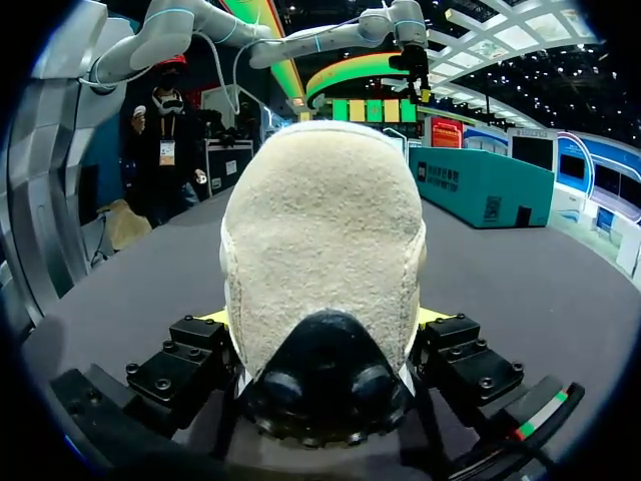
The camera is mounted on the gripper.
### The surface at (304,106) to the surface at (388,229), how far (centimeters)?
640.5

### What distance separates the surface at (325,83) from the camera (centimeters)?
476.4

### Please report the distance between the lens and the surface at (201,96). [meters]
3.645

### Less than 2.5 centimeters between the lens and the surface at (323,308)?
no

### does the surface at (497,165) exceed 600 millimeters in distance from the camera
no

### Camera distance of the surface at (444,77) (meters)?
4.243

